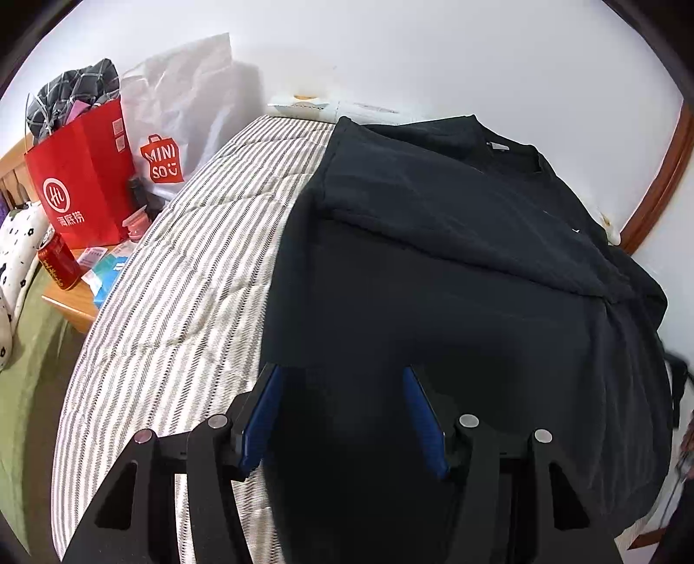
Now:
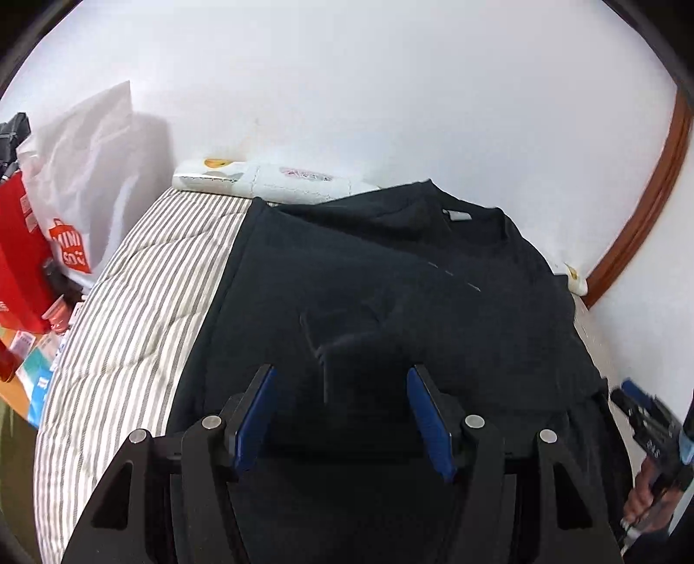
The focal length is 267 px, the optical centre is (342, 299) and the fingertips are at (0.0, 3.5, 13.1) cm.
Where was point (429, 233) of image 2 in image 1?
[475, 155]
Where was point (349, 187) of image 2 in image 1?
[412, 119]
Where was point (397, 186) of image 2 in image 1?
[449, 118]
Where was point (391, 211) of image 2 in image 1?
[446, 134]
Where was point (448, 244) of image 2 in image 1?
[492, 164]
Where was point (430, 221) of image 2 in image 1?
[476, 144]
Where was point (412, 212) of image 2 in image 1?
[462, 136]
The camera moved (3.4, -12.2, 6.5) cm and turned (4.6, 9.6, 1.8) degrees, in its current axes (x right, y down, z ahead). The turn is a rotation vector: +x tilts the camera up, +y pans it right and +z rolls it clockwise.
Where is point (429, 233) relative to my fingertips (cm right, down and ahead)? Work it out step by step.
Same point in image 1: (475, 155)
Lens distortion: too large to triangulate
Depth ~ 32.0 cm
Right of the camera ~ 11.1 cm
Down from the camera ~ -8.4 cm
Offset = (right, down, depth) - fingertips = (11.1, -8.4, 32.0) - (0.0, 3.5, 13.1) = (11.1, -11.9, 18.9) cm
Between the fingers? no
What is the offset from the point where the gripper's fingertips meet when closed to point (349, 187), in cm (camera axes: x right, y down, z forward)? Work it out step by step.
Same point in image 1: (412, 119)
Lens distortion: too large to triangulate
Depth ~ 32.6 cm
Right of the camera ~ 0.9 cm
Down from the camera ~ -14.6 cm
Offset = (right, down, depth) - fingertips = (0.9, -14.6, 32.6) - (0.0, 3.5, 13.1) = (0.9, -18.1, 19.5) cm
Between the fingers? no
